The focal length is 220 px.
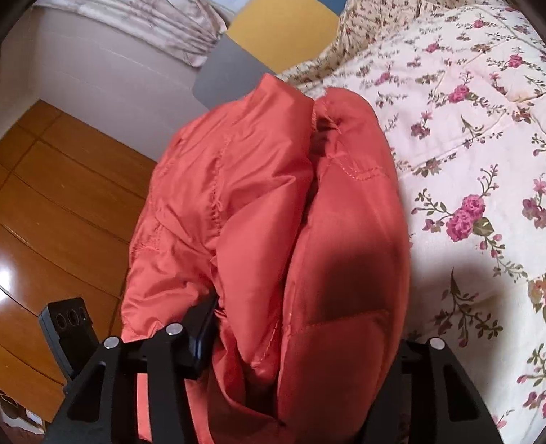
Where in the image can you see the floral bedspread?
(482,143)

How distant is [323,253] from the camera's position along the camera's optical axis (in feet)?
0.236

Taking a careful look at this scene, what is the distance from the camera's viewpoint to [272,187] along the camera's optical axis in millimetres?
87

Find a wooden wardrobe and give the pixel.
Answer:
[57,208]

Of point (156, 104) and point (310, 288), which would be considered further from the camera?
point (156, 104)

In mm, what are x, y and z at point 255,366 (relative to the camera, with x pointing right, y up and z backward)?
(-7, -55, -71)

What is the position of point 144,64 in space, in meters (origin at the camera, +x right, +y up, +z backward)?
(-0.854, 1.072, -1.020)

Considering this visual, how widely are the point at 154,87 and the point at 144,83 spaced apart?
98 millimetres

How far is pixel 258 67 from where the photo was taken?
819mm

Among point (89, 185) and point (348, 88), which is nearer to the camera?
point (348, 88)

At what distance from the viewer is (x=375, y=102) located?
22.6 cm

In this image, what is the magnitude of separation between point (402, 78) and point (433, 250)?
0.226 meters

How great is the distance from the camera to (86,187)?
4.143 feet

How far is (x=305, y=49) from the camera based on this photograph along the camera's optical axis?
2.306 feet

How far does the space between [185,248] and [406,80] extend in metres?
0.292

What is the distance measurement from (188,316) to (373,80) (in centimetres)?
34.1

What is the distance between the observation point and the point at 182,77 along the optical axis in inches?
44.76

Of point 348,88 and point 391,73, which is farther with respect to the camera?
point 348,88

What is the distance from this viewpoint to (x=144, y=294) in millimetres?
104
